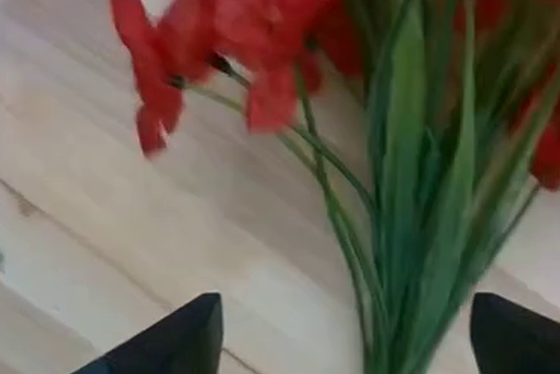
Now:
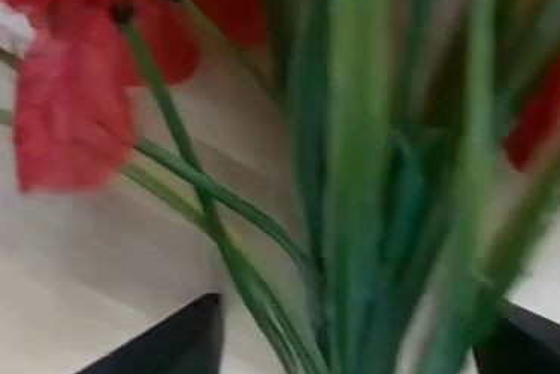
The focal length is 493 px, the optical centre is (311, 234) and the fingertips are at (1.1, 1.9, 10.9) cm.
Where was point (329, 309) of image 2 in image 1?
[382, 239]
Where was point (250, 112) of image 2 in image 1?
[348, 113]
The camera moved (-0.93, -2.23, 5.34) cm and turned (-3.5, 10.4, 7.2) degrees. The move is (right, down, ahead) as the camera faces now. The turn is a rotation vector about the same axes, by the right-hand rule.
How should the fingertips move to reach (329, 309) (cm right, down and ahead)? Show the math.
In image 1: (382, 239)
Lens distortion: small
With the camera's turn undone = (382, 239) rotated by (3.5, -10.4, -7.2) degrees = (290, 206)
Parallax in y = 206 - 309 = -103 px
Pixels from centre = 206 - 234 = -28 px
Depth = (focal length * move down - pixels from centre * move ahead) / parallax = (493 * (-2.23) - (-28) * 5.34) / (-103) = (-1099.39 - (-149.52)) / (-103) = -949.87 / (-103) = 9.2 cm
Right of the camera = (x - centre x) * depth / focal length = (329 - 311) * 9.2 / 493 = 0.3 cm
Down from the camera = (y - centre y) * depth / focal length = (309 - 234) * 9.2 / 493 = 1.4 cm
Offset = (right, down, depth) - fingertips = (0.3, 1.4, 9.2) - (1.1, 1.9, 10.9) = (-0.8, -0.5, -1.7) cm
Is that point where the fingertips would close? maybe
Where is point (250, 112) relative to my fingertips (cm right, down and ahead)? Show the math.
In image 1: (348, 113)
Lens distortion: small
With the camera's turn undone = (348, 113) rotated by (3.5, -10.4, -7.2) degrees = (241, 82)
Parallax in y = 82 - 112 = -30 px
Pixels from centre = 82 - 234 = -152 px
Depth = (focal length * move down - pixels from centre * move ahead) / parallax = (493 * (-2.23) - (-152) * 5.34) / (-30) = (-1099.39 - (-811.68)) / (-30) = -287.71 / (-30) = 9.6 cm
Right of the camera = (x - centre x) * depth / focal length = (250 - 311) * 9.6 / 493 = -1.2 cm
Down from the camera = (y - centre y) * depth / focal length = (112 - 234) * 9.6 / 493 = -2.4 cm
Offset = (right, down, depth) - fingertips = (-1.2, -2.4, 9.6) - (1.1, 1.9, 10.9) = (-2.3, -4.3, -1.3) cm
Is that point where the fingertips would close? no
